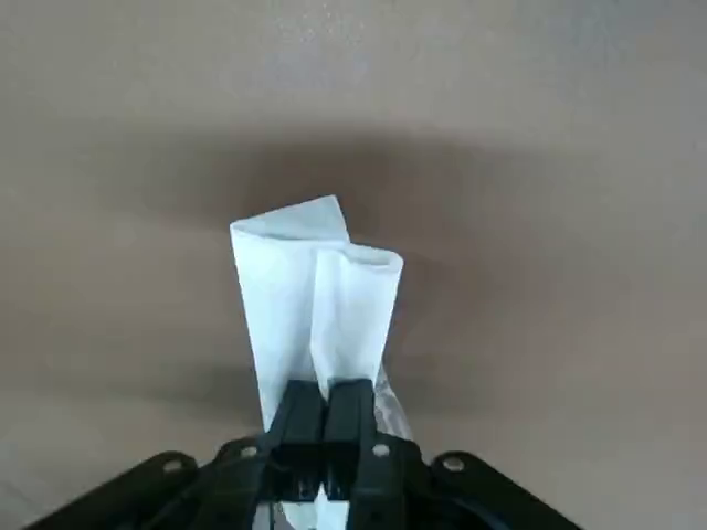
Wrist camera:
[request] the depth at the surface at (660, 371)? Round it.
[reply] About 0.17 m
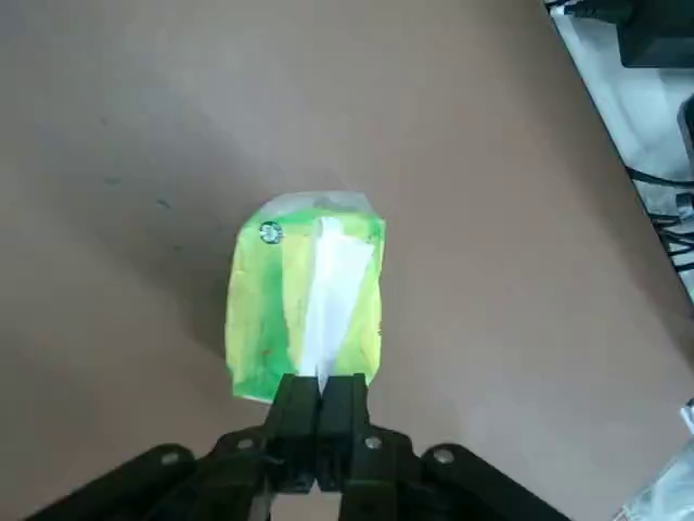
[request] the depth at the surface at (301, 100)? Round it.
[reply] About 0.30 m
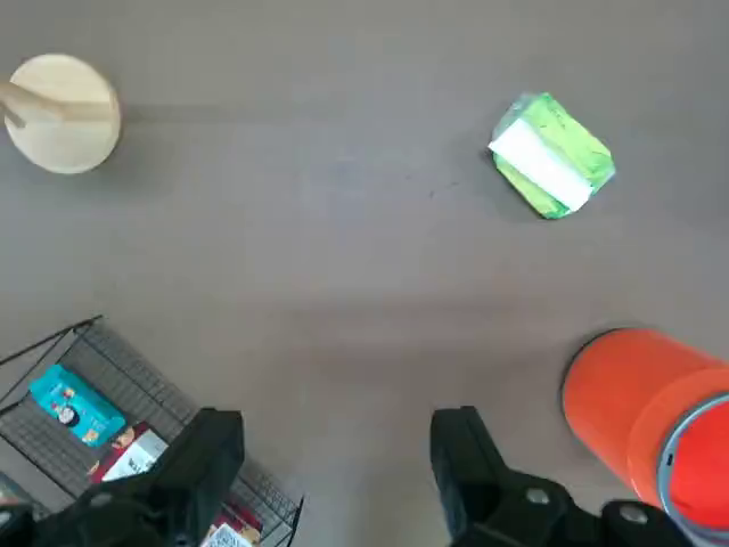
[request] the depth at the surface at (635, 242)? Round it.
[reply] About 0.59 m
